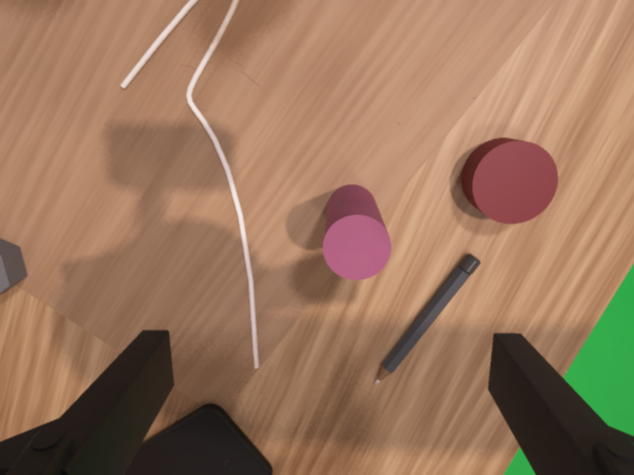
Question: in my own camera frame should I move up or down so I'm pointing straight at the cylinder at column 509, row 179
Use a full sentence.
Answer: In the camera picture, the vertical way to aim at the cylinder at column 509, row 179 is up.

Question: how much distance between gripper fingers and the pencil at column 429, row 315
Give it in cm. Use a full sentence.
Answer: Right now, the pencil at column 429, row 315 is 15.8 cm from the gripper tips.

Question: Which of the spot at column 226, row 52 and the cylinder at column 355, row 234 sits nearer to my fingertips? Use a full sentence.
Answer: Of the spot at column 226, row 52 and the cylinder at column 355, row 234, the one closer to the gripper's fingertips is the cylinder at column 355, row 234.

